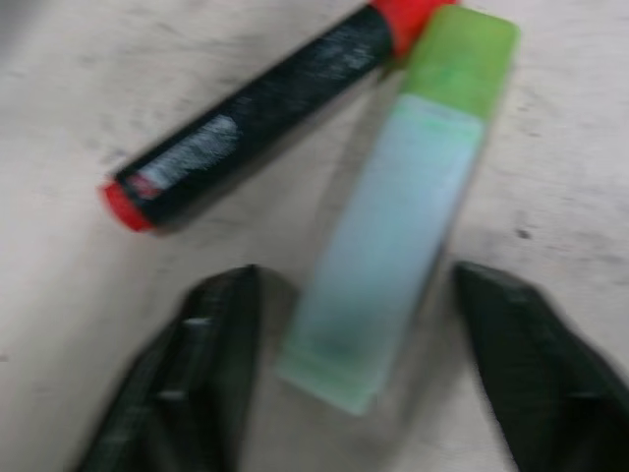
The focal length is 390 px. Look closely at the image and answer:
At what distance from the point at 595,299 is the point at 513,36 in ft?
0.24

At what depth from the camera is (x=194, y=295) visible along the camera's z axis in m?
0.08

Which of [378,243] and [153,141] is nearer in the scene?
[378,243]

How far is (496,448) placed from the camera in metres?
0.09

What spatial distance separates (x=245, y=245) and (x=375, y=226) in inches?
1.39

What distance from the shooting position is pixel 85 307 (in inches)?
4.00

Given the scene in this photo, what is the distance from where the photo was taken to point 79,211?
0.11 metres

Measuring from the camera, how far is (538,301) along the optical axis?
7.7cm

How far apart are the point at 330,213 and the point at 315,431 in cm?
5.4

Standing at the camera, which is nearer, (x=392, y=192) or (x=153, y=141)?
(x=392, y=192)

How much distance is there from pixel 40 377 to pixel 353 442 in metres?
0.08

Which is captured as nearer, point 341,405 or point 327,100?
point 341,405

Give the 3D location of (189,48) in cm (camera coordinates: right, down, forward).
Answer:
(-4.0, -6.2, 12.8)

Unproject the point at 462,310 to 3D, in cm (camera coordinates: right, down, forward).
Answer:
(3.6, 1.8, 9.3)

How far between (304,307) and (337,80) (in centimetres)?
6.3

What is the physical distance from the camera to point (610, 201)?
10.4 centimetres

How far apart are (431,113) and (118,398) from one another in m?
0.09

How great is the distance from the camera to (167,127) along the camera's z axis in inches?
4.67

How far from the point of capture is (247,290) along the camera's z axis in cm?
8.9

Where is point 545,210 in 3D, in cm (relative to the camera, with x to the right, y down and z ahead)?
(6.3, -0.7, 10.3)

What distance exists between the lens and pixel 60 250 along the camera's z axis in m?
0.11
